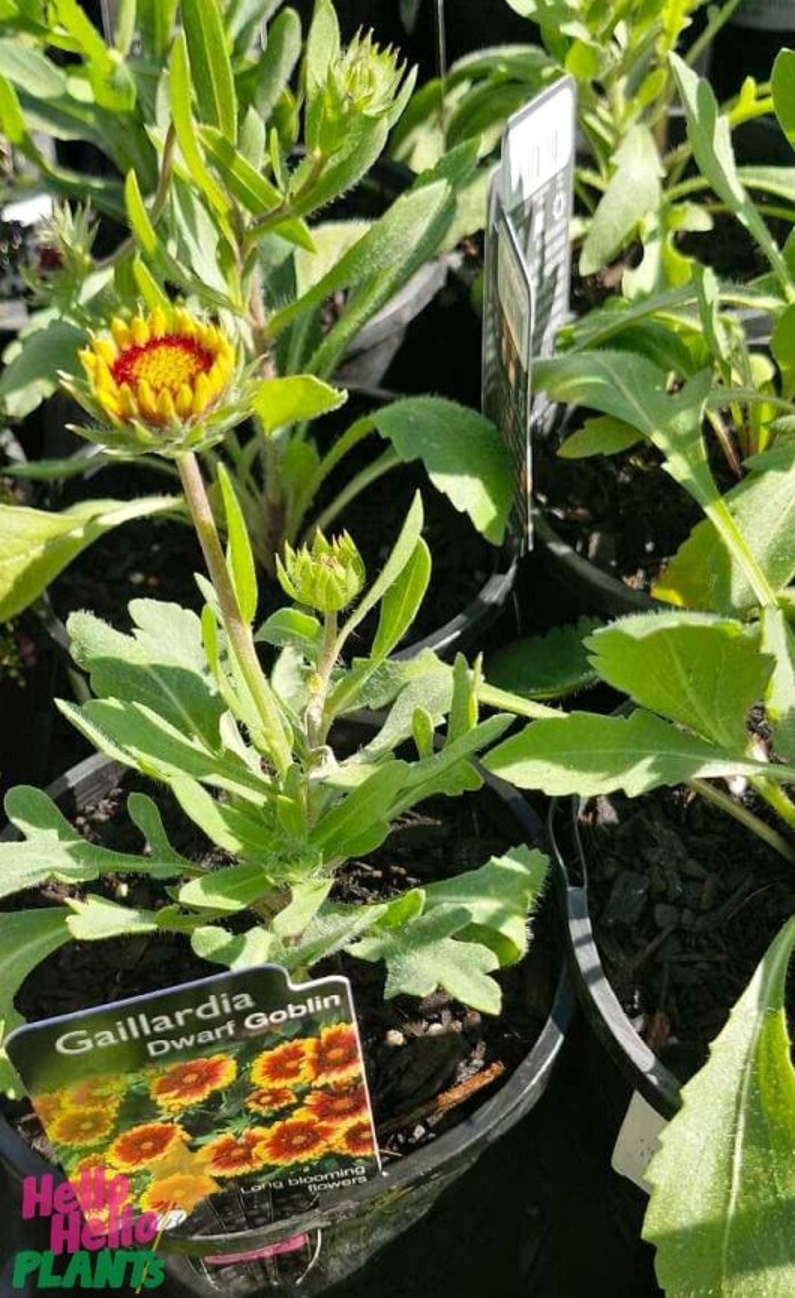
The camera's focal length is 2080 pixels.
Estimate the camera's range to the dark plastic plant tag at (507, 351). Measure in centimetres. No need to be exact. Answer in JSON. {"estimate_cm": 54}
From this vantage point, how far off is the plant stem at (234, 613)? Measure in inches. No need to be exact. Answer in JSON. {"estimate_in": 18}
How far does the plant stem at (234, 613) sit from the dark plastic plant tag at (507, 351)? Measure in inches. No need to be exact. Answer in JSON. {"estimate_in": 5}
